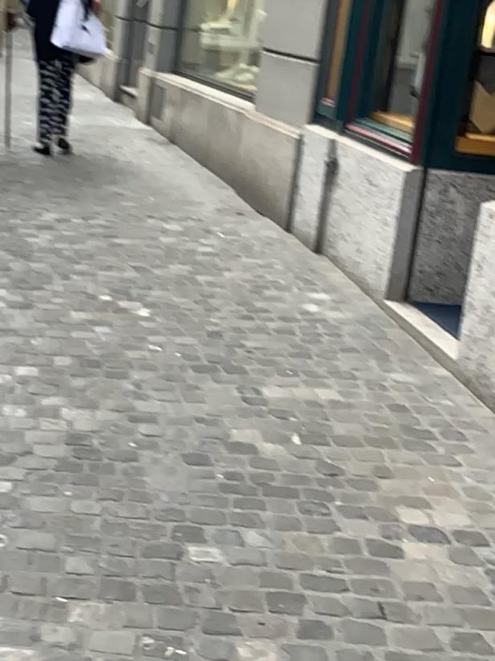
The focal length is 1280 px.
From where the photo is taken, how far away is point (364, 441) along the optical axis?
13.1ft

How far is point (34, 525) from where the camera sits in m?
3.13

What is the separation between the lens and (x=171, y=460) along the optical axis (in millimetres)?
3670

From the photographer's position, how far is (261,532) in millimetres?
3275

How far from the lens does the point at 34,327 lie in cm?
469

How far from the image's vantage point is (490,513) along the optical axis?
11.7ft
